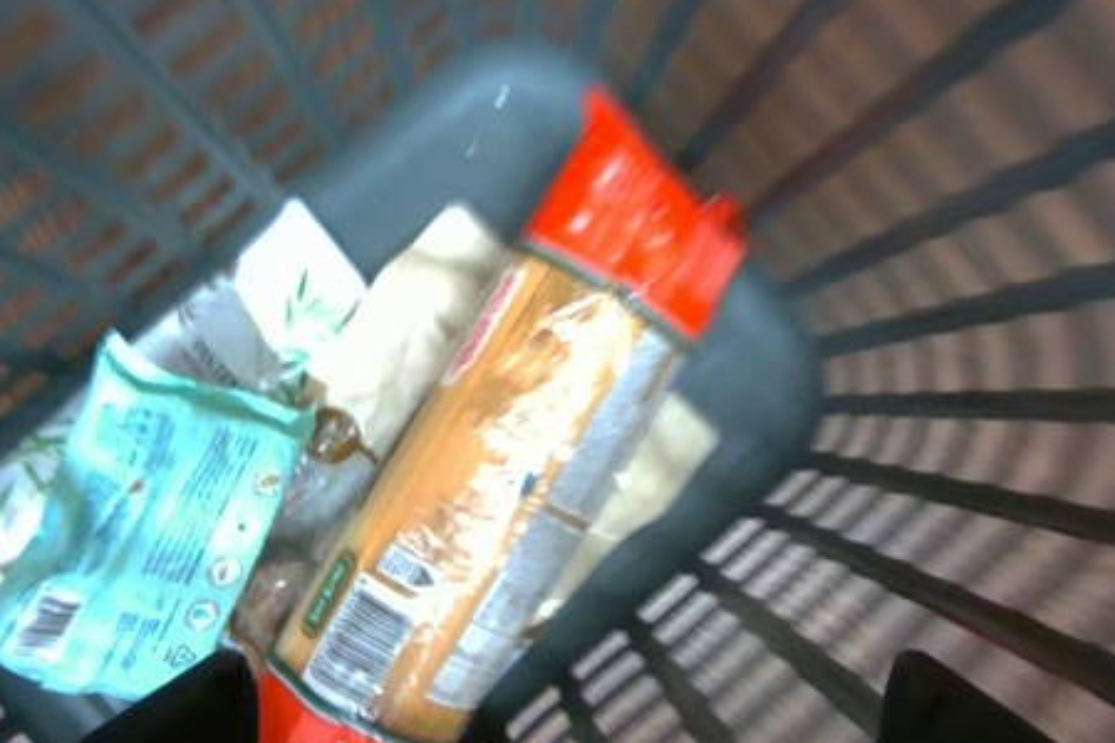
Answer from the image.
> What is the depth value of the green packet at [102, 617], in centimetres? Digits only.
28.8
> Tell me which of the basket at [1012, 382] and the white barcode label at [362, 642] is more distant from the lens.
white barcode label
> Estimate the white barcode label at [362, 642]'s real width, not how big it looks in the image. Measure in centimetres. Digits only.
2.7
